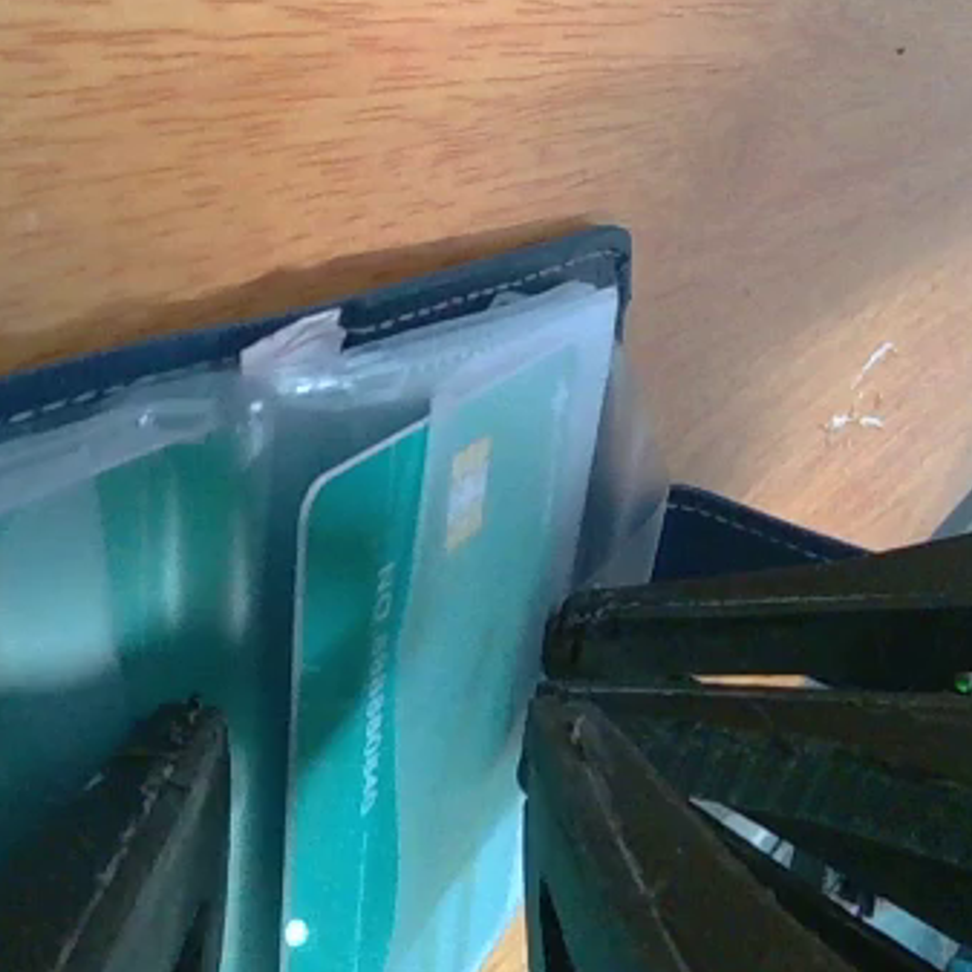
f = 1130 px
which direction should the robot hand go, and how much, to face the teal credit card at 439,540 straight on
0.6 centimetres right, then 0.8 centimetres up
